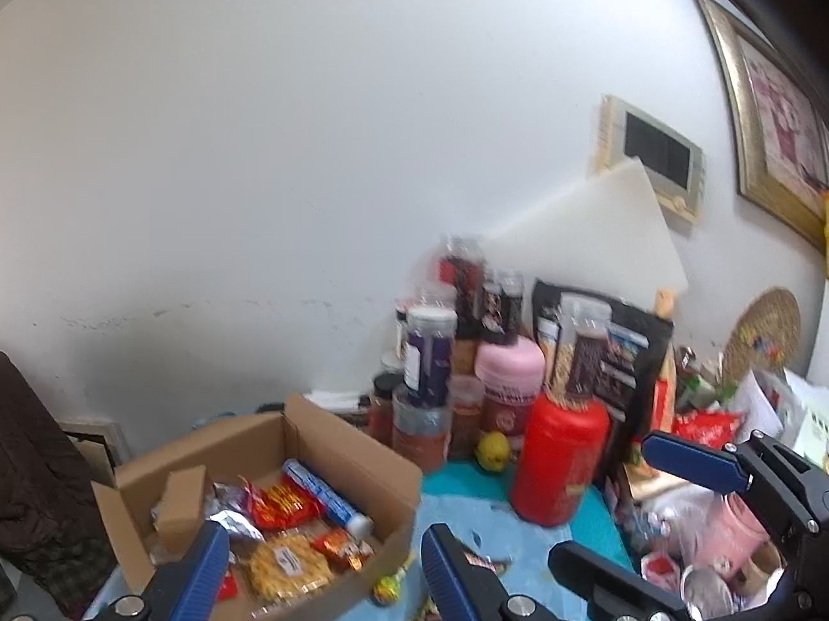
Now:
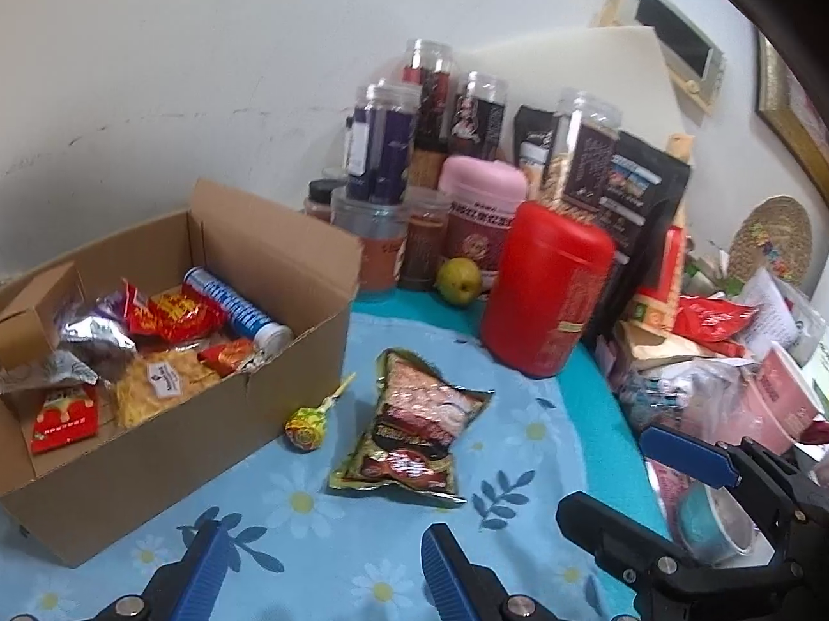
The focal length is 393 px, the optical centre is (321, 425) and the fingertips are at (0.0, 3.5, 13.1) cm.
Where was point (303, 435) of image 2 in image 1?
[385, 597]
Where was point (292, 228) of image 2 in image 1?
[370, 450]
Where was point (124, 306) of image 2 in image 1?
[247, 502]
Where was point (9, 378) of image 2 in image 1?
[165, 553]
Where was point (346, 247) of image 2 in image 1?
[411, 472]
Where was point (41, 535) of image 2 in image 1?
out of view
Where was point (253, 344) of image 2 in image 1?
[347, 533]
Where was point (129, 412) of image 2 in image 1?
[265, 584]
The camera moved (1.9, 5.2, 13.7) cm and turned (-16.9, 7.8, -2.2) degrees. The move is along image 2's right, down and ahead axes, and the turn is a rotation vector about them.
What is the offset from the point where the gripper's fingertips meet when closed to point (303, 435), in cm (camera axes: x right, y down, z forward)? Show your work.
Same point in image 1: (385, 597)
Lens distortion: too large to triangulate
Depth by eye ≈ 25.6 cm
Right of the camera = (x - centre x) * depth / focal length = (303 - 321) * 25.6 / 393 = -1.2 cm
Down from the camera = (y - centre y) * depth / focal length = (435 - 425) * 25.6 / 393 = 0.7 cm
From the fingertips = (right, down, depth) - fingertips = (-1.2, 0.7, 25.6) - (0.0, 3.5, 13.1) = (-1.2, -2.8, 12.5) cm
If I closed now, would that point be between the fingertips? no
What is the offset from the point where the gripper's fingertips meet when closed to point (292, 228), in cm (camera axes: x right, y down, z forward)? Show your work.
Same point in image 1: (370, 450)
Lens distortion: too large to triangulate
Depth by eye ≈ 25.5 cm
Right of the camera ≈ -2.1 cm
Down from the camera ≈ -14.1 cm
From the fingertips = (right, down, depth) - fingertips = (-2.1, -14.1, 25.5) - (0.0, 3.5, 13.1) = (-2.1, -17.6, 12.4) cm
If I closed now, would that point be between the fingertips? no
